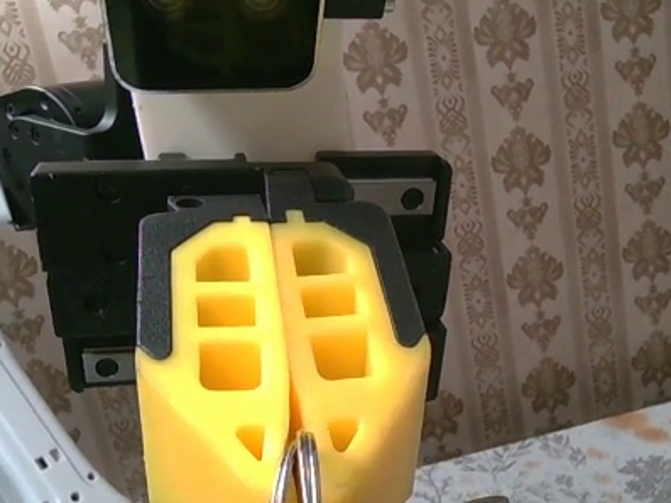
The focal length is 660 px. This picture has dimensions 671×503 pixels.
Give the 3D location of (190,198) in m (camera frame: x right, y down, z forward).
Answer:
(-0.033, -0.012, 0.151)

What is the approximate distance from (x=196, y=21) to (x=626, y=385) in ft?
2.628

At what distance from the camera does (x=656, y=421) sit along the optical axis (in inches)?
27.64

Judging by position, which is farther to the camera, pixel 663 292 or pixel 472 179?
pixel 663 292

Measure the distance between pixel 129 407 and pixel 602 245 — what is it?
22.35 inches

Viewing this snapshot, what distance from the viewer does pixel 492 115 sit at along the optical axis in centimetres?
72.7

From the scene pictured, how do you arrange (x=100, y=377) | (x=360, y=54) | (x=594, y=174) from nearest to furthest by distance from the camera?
(x=100, y=377), (x=360, y=54), (x=594, y=174)

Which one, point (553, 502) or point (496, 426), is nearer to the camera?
point (553, 502)

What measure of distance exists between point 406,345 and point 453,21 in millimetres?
649

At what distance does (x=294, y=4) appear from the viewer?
0.139m

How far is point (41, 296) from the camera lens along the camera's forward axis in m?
0.679

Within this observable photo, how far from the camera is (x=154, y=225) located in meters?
0.131

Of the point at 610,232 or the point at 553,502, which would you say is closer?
the point at 553,502

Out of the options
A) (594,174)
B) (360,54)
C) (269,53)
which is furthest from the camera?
(594,174)

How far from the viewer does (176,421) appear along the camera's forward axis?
0.101 meters

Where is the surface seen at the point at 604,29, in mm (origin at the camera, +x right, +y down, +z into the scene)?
(287, -237, 730)

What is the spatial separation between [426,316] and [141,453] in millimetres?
633

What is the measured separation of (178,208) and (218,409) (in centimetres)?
6.1

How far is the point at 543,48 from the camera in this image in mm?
723

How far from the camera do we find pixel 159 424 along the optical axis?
105 millimetres

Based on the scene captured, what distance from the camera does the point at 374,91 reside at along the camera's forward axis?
70.1 cm

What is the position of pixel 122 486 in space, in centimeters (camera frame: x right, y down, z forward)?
(-24.2, 26.8, 72.6)

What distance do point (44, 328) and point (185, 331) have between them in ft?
2.112
